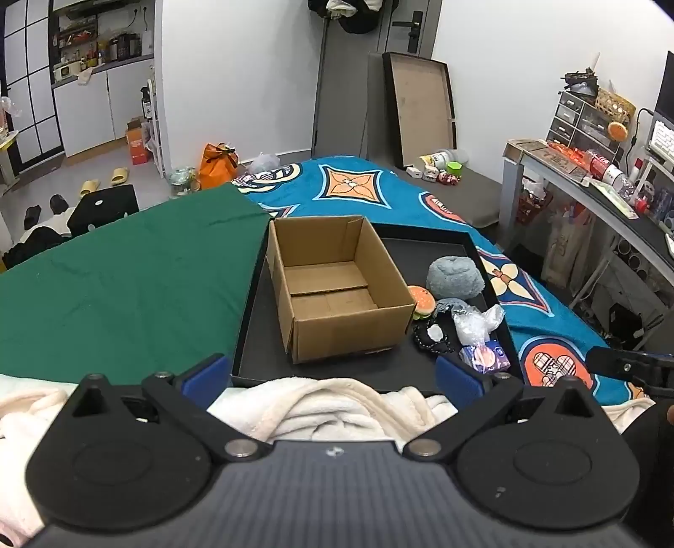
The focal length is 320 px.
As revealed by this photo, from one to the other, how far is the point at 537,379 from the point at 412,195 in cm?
53.7

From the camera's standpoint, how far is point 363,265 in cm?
51.6

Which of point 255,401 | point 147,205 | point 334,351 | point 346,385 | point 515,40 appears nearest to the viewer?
point 255,401

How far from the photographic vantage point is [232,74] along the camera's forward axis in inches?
51.47

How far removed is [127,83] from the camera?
5.629ft

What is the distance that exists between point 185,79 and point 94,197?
0.713m

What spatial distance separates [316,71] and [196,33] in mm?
769

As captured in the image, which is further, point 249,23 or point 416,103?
point 249,23

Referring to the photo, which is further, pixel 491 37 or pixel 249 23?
pixel 249 23

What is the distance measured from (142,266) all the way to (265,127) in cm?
140.4

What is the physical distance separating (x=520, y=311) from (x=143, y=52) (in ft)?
10.038

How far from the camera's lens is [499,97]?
2.872ft

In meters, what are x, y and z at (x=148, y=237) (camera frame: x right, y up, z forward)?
(-0.392, 0.092, 0.579)

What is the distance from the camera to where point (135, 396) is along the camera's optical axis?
0.075 m

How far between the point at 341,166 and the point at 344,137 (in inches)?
37.16

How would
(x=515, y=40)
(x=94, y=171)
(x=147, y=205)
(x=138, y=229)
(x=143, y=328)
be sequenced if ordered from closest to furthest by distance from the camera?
(x=143, y=328)
(x=138, y=229)
(x=515, y=40)
(x=147, y=205)
(x=94, y=171)

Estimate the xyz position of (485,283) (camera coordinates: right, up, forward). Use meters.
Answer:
(0.281, -0.006, 0.531)

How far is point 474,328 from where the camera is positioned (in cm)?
43.1

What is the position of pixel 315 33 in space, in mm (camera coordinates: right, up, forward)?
(-98, 1401, 1372)

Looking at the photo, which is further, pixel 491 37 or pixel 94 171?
pixel 94 171

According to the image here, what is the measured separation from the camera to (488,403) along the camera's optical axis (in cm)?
7.3

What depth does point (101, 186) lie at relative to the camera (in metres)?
1.556

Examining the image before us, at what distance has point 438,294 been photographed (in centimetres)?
49.3
